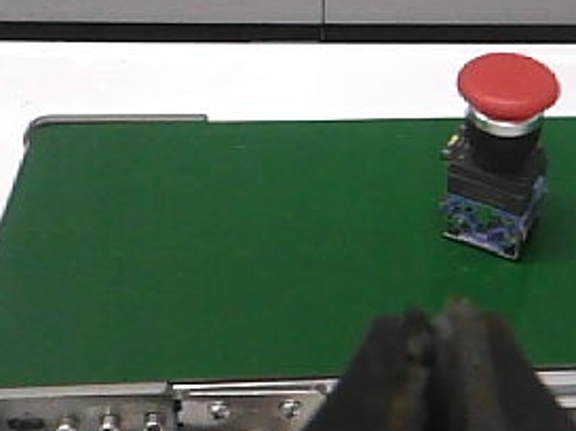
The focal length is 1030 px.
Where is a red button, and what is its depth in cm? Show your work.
Location: (507, 87)
Edges: (458, 87), (558, 87)
Span in the image = 558 − 458 = 100 px
Real span ≈ 3.7 cm
Depth = focal length × real span / span in the image = 1030 × 3.7 / 100 = 38.1 cm
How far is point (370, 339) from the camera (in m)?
0.108
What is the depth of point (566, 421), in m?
0.090
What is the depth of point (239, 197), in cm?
43.2
